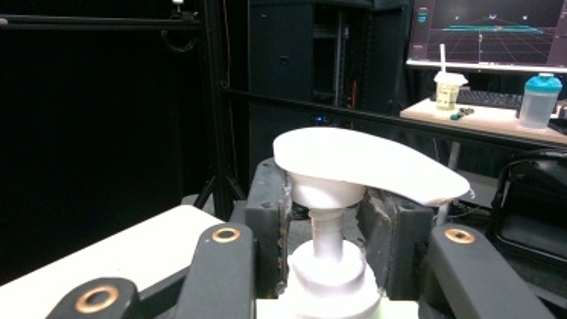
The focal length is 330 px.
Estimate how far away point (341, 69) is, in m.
2.100
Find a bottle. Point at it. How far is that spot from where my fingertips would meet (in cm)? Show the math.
Where the fingertips would meet: at (321, 183), depth ≈ 11.2 cm
Bottle: at (543, 85), depth ≈ 95.5 cm
Forward = object depth - fingertip depth = 95.5 - 11.2 = 84.3 cm
Right of the fingertips ≈ 71.3 cm
Down from the fingertips ≈ -23.4 cm
Distance = √(forward² + right² + down²) = √(84.3² + 71.3² + (-23.4)²) = 112.9 cm
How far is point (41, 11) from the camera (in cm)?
105.2
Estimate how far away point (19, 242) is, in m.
1.178
